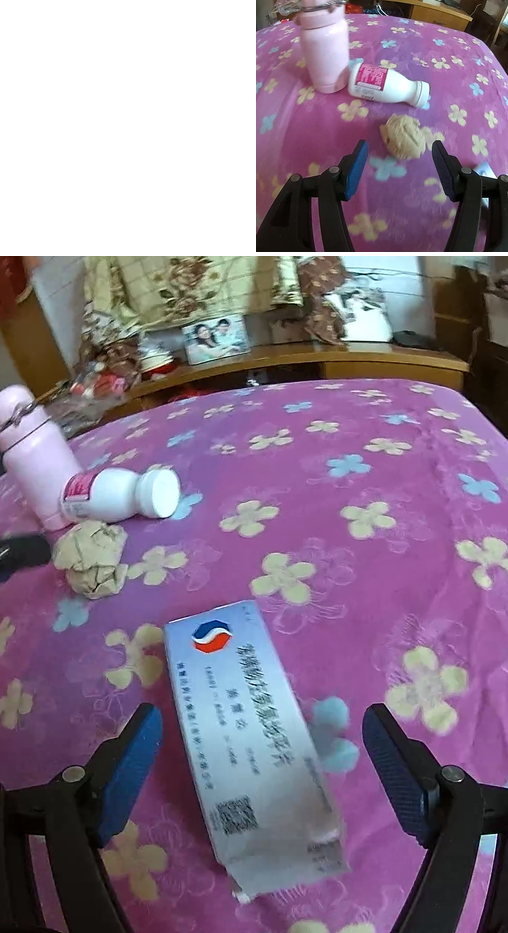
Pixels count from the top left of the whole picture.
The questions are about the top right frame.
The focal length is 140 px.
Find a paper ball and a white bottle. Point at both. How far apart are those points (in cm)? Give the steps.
Paper ball: pixel (403, 138), depth ~ 13.9 cm
White bottle: pixel (388, 86), depth ~ 17.5 cm
Difference across the image ~ 6.2 cm
Depth difference = 17.5 - 13.9 = 3.6 cm
Distance = sqrt(difference across the image**2 + depth difference**2) = sqrt(6.2**2 + 3.6**2) = 7.2 cm
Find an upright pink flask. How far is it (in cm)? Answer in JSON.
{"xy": [325, 50], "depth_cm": 14.1}
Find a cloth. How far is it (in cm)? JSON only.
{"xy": [469, 64], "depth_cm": 32.7}
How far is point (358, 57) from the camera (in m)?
0.260
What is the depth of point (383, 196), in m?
0.138
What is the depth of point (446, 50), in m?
0.340
